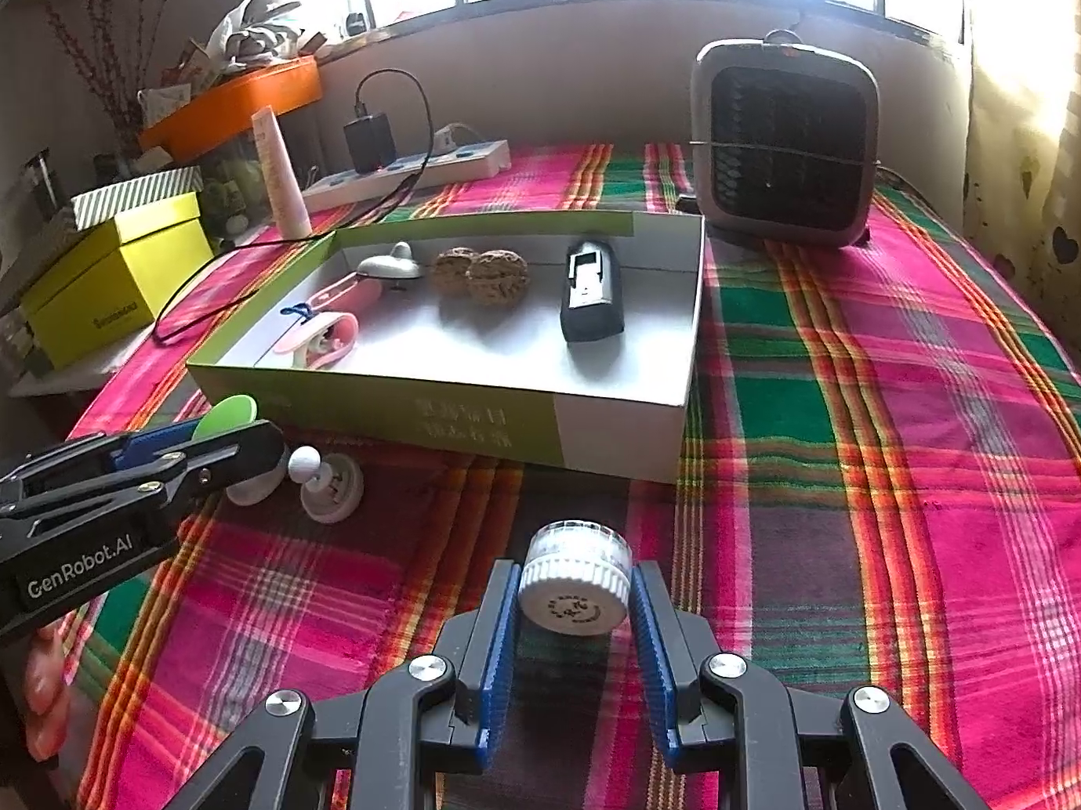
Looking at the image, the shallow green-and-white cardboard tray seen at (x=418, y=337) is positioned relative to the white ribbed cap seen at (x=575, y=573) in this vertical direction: up.
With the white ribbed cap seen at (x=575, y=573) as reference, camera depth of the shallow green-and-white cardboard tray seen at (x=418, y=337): farther.
